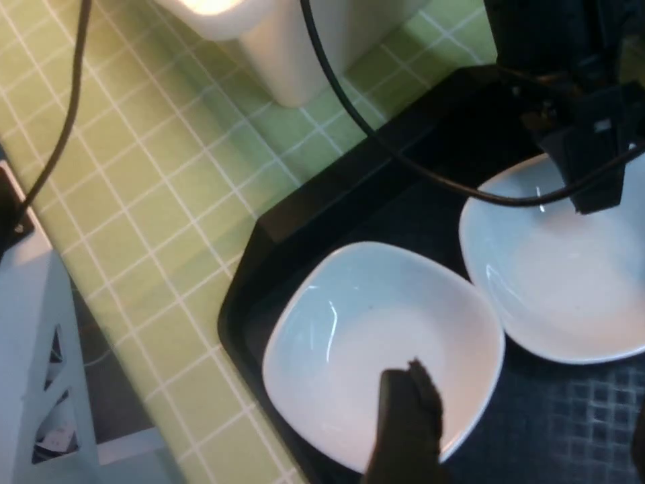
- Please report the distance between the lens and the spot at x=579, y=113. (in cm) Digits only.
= 30.2
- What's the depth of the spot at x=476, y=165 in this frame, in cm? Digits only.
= 42.1
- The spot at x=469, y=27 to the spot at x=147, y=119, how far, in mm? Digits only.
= 265
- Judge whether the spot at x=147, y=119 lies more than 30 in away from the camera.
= Nope.
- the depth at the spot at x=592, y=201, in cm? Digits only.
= 33.8
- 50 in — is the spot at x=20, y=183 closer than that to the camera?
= Yep.
